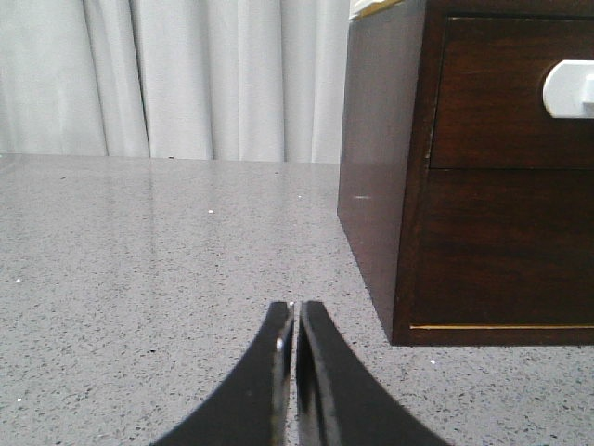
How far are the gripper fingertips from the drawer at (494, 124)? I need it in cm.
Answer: approx 19 cm
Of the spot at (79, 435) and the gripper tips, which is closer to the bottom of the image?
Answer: the spot at (79, 435)
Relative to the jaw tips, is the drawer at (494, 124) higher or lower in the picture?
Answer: higher
